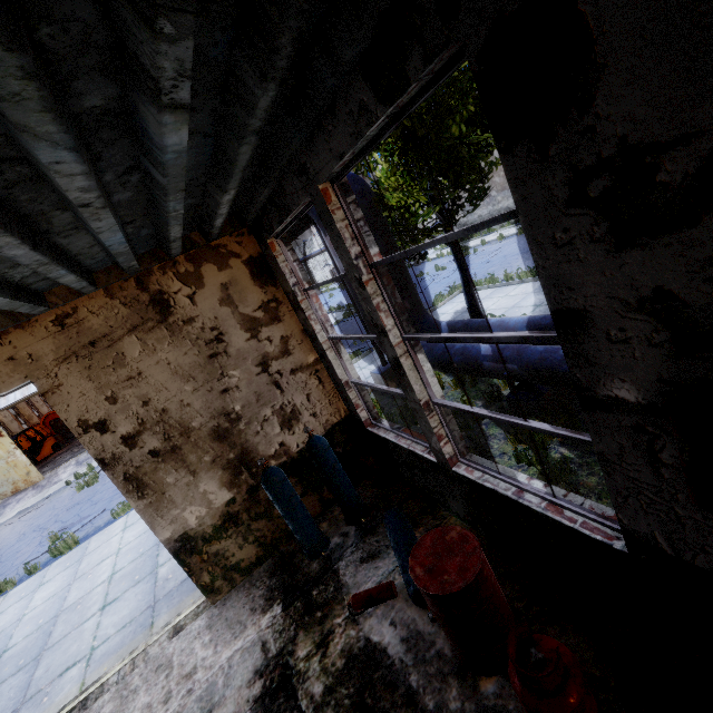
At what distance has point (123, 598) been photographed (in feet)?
21.4

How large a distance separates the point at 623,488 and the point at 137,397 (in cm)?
510

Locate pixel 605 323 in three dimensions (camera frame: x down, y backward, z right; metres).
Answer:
(-0.16, -1.70, 1.19)

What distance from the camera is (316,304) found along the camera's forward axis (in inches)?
205

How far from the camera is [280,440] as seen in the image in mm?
5512

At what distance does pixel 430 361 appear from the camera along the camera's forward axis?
7.07m

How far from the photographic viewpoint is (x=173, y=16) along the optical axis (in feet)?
3.86

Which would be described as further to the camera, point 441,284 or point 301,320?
point 441,284

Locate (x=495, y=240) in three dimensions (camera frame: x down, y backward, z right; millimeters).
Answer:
(-7567, -23172, 9015)

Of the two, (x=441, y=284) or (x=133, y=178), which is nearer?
(x=133, y=178)

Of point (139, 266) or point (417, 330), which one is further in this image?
point (417, 330)

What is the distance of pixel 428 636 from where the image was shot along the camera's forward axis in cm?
348

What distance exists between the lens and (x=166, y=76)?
143 centimetres

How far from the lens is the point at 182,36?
1.27m

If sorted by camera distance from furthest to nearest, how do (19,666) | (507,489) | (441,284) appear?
(441,284), (19,666), (507,489)

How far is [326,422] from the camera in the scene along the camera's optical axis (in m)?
5.85

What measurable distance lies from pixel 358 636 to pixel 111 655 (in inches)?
168

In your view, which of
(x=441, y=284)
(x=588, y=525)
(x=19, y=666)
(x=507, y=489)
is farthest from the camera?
(x=441, y=284)

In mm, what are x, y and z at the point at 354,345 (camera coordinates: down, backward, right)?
(-451, -15203, -71)

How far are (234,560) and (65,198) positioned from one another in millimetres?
5074

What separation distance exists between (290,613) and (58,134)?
5.11 meters

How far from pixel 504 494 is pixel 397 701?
2.03m

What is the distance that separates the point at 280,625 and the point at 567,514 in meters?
3.65
